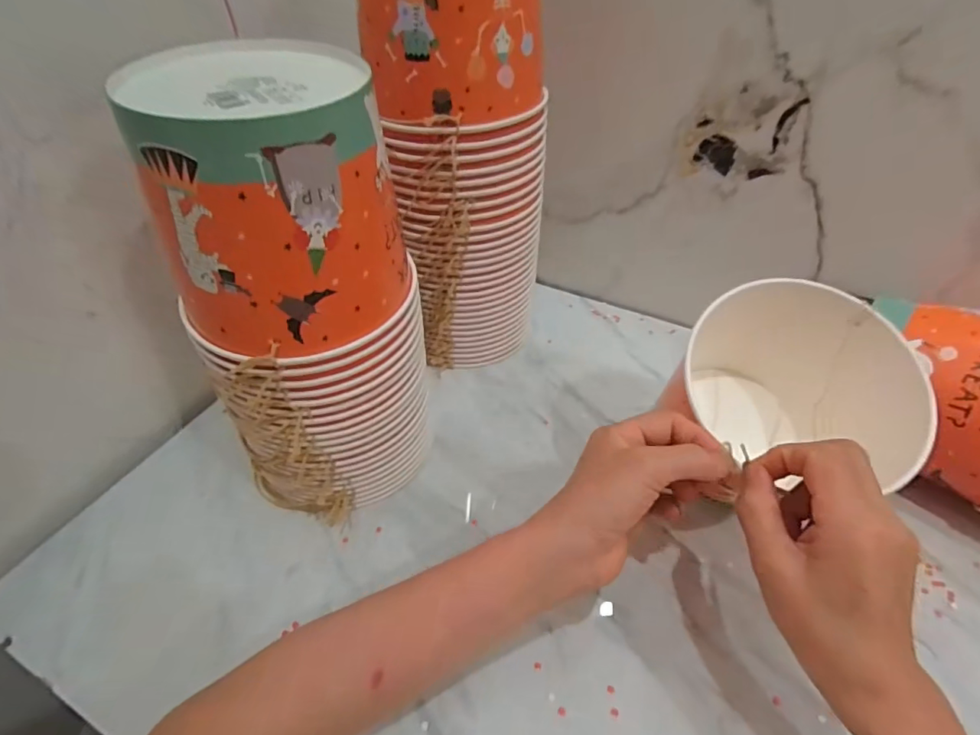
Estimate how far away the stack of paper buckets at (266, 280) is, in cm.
37.1
